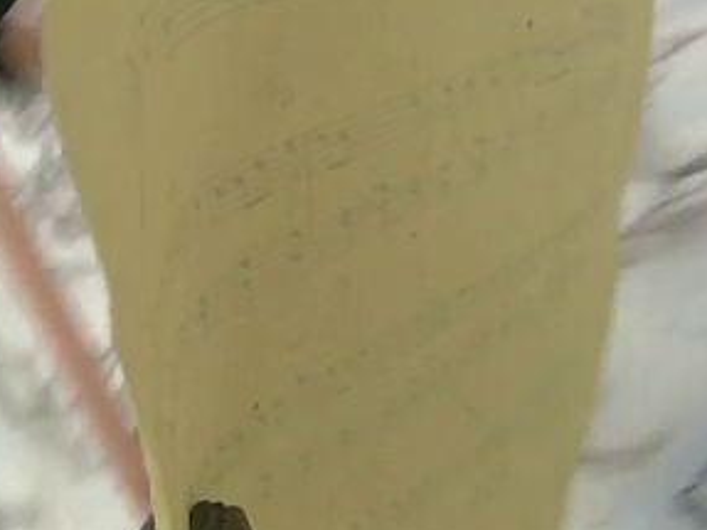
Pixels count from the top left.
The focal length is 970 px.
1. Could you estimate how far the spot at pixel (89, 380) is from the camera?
~32.3 cm
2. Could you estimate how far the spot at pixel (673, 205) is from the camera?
~36.1 cm
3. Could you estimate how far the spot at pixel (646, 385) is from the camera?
~35.0 cm
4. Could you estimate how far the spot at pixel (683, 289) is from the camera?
~35.1 cm
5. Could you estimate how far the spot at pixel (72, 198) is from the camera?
~61.1 cm
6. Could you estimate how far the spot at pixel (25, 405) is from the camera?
~59.8 cm
